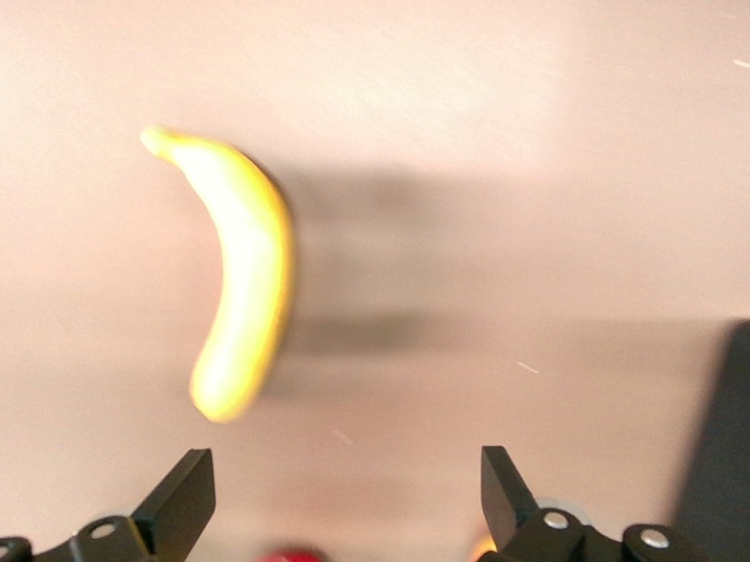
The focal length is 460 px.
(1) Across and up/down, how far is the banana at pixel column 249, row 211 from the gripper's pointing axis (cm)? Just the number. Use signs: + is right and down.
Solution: -6.5, -9.7
